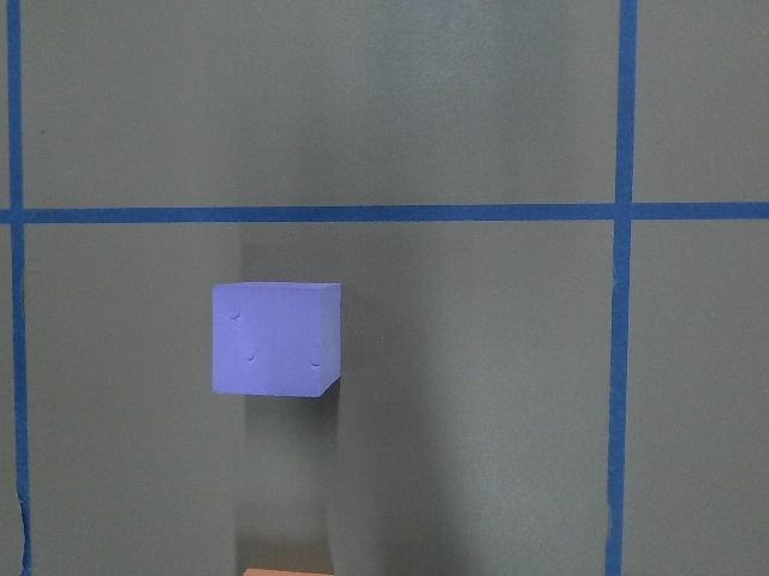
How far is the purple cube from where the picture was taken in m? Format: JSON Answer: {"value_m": 0.303}
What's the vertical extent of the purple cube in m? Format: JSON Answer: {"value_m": 0.060}
